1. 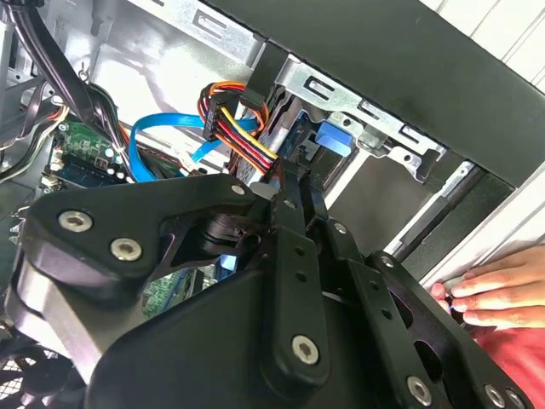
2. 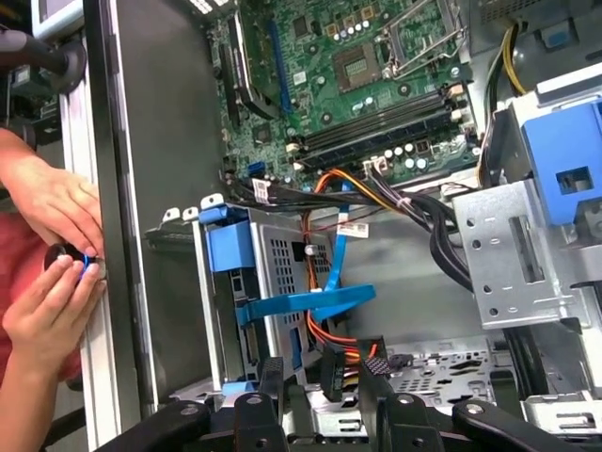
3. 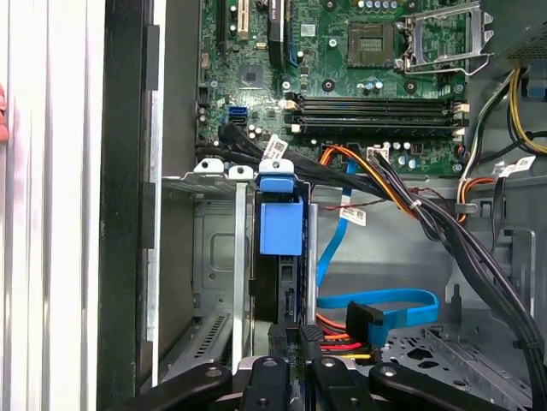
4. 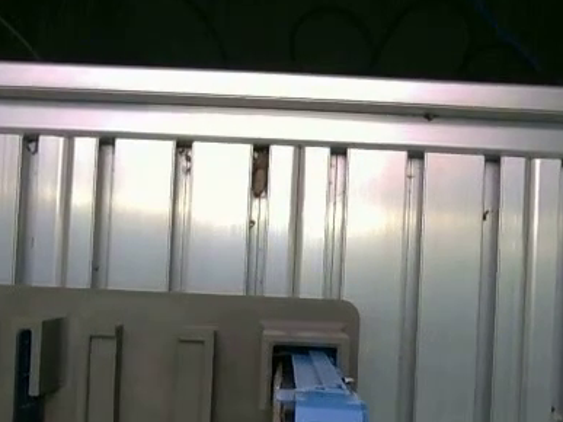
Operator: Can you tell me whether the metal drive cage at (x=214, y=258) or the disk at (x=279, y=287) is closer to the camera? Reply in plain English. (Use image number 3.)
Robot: The disk, by the look of it.
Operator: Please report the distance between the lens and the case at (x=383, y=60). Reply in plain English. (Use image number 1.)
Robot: I'd estimate 13 centimeters.
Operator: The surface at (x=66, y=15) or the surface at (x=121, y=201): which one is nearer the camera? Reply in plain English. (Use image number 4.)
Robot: the surface at (x=121, y=201)
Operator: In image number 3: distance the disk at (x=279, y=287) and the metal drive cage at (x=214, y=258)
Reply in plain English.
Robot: ~16 centimeters
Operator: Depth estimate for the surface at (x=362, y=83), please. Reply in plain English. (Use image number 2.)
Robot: Roughly 35 centimeters.
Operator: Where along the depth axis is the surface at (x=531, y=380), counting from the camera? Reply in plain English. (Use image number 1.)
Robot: Close to 54 centimeters.
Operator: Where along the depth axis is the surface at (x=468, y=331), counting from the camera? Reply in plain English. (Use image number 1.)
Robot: 41 centimeters from the camera.
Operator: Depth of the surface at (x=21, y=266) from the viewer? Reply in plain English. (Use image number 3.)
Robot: Maybe 34 centimeters.
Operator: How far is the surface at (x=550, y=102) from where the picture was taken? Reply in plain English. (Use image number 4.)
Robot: That's 30 centimeters.
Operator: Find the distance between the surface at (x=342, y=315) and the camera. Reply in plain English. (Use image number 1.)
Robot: It's roughly 9 centimeters from the lens.
